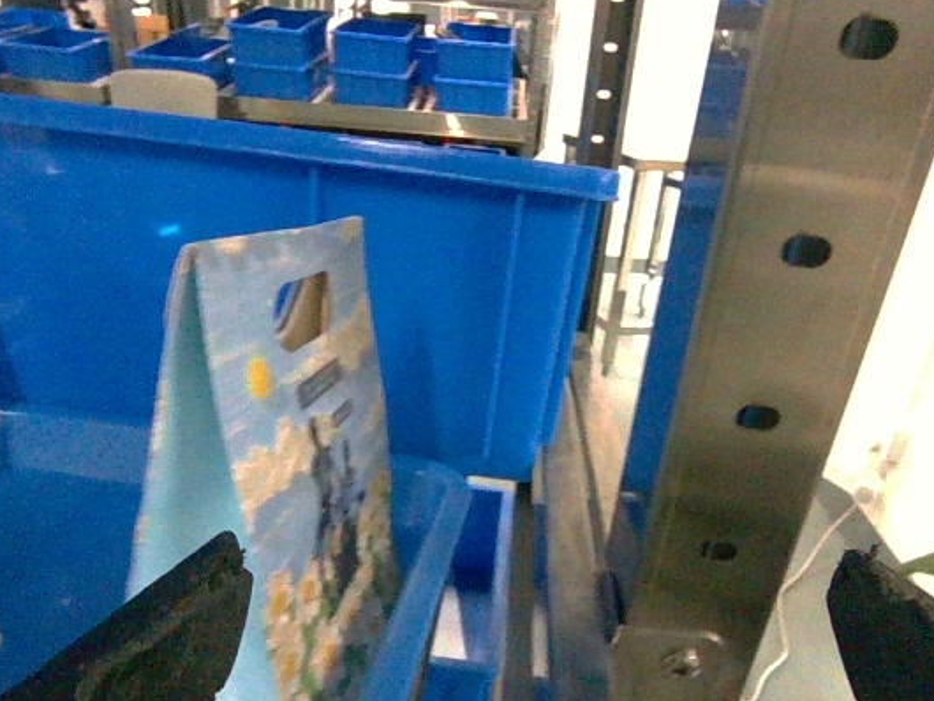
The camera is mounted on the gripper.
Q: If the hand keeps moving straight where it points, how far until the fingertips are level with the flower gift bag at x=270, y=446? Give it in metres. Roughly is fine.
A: 0.08 metres in the pointing direction.
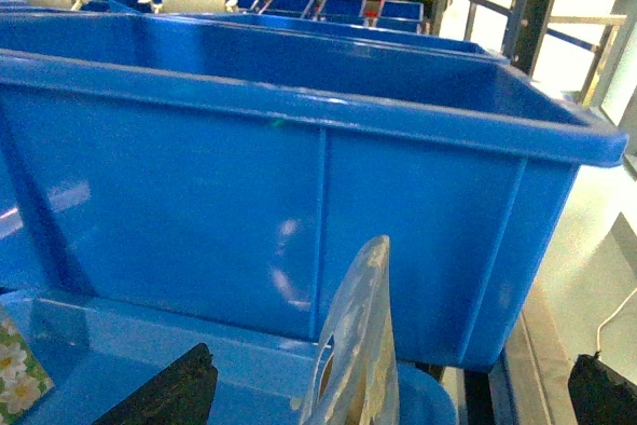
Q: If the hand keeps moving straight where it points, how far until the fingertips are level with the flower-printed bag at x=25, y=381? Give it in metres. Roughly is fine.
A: 0.11 metres in the pointing direction.
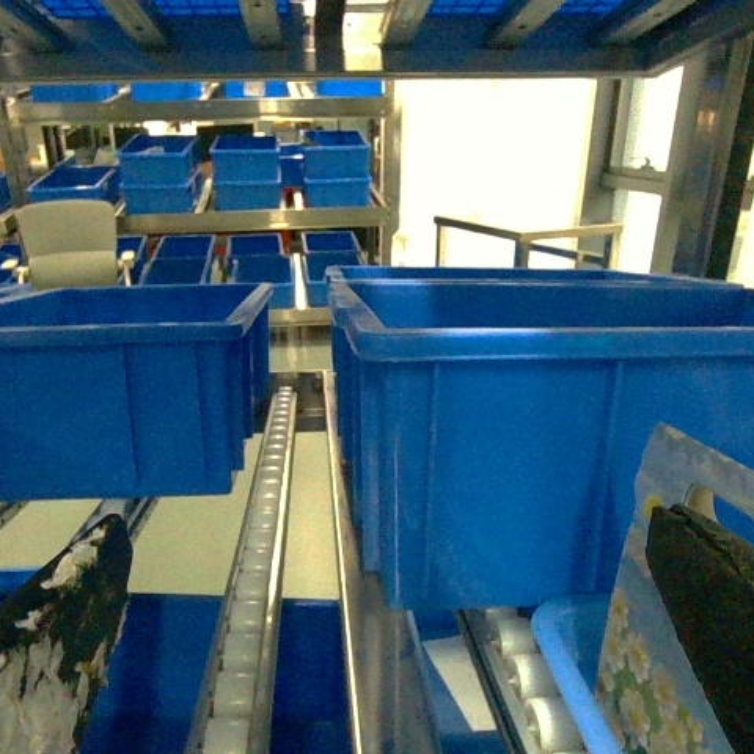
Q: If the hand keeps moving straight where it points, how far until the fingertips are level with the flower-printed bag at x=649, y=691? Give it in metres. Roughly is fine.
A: 0.09 metres in the pointing direction.
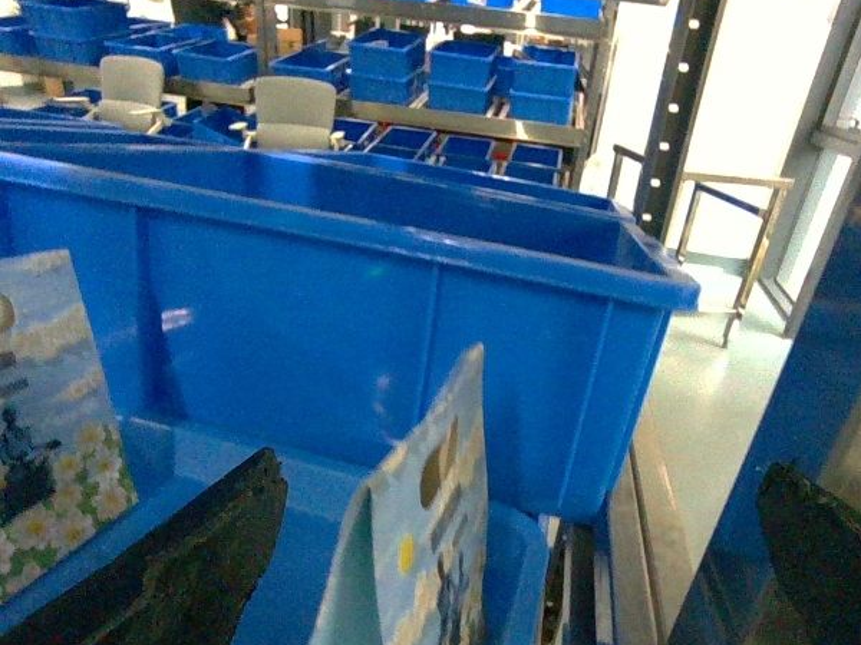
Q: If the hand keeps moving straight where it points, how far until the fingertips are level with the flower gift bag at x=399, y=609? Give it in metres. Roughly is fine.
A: 0.03 metres in the pointing direction.
